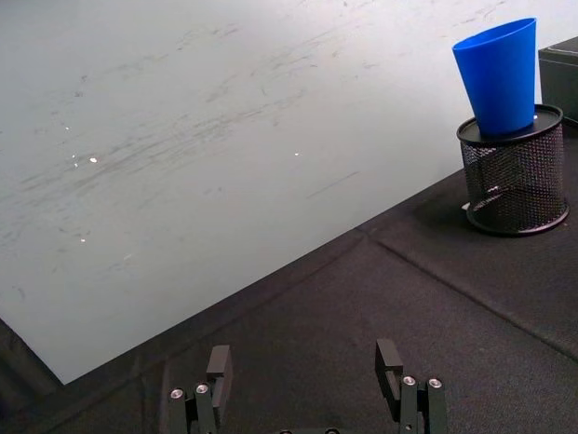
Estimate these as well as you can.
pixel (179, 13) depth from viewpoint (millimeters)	571
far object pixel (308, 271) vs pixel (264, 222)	pixel (264, 222)
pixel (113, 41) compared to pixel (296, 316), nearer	pixel (296, 316)
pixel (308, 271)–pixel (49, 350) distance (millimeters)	571
